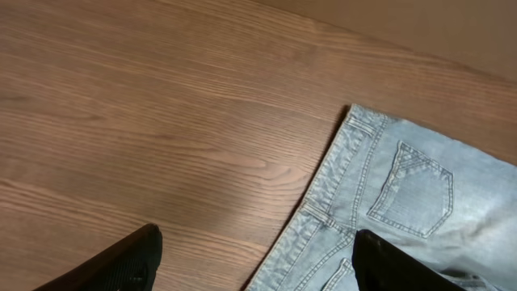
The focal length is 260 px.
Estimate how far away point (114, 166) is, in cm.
38.4
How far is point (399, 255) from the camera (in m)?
0.071
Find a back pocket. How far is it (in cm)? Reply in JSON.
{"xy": [412, 207], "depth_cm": 41.9}
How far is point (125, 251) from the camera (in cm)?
7.1
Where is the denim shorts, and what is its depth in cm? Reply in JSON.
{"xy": [406, 184], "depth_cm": 42.3}
